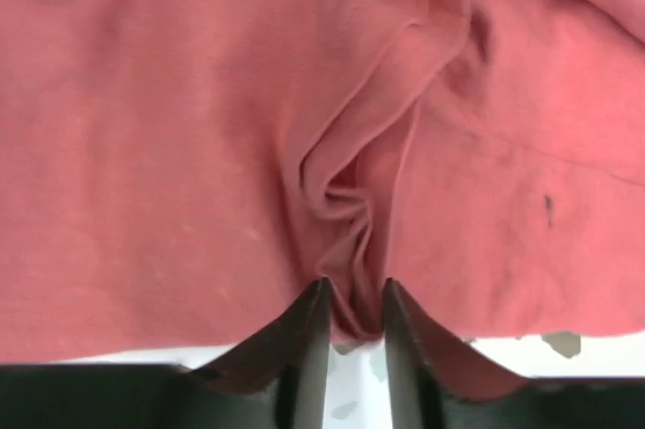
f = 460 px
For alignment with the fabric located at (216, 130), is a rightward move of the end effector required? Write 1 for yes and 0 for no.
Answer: 0
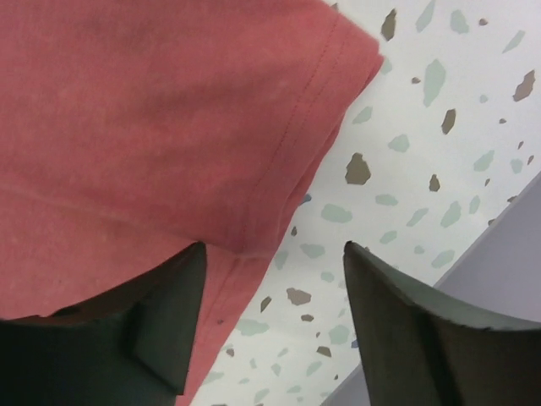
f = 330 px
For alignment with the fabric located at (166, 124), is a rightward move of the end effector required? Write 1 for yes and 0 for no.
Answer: 0
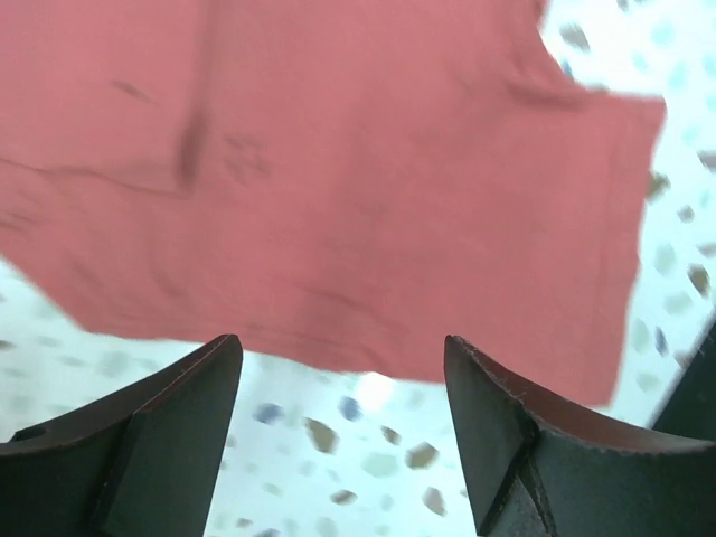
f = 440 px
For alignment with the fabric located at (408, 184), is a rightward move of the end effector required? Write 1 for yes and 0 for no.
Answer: 1
